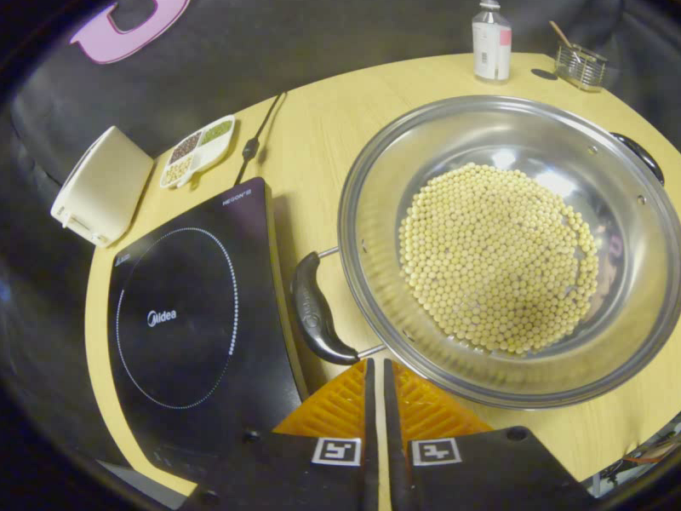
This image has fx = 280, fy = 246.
> If I'm looking through this camera, how far away is pixel (571, 392)?
0.103m.
> depth of pixel (297, 295)
0.170m.
> which one is more distant pixel (392, 304) or pixel (432, 410)
Pixel (392, 304).
> What distance separates pixel (364, 253) from the camera?
0.184m.
> Looking at this photo, would you say pixel (380, 170) is nearer to the camera than pixel (409, 384)?
No.
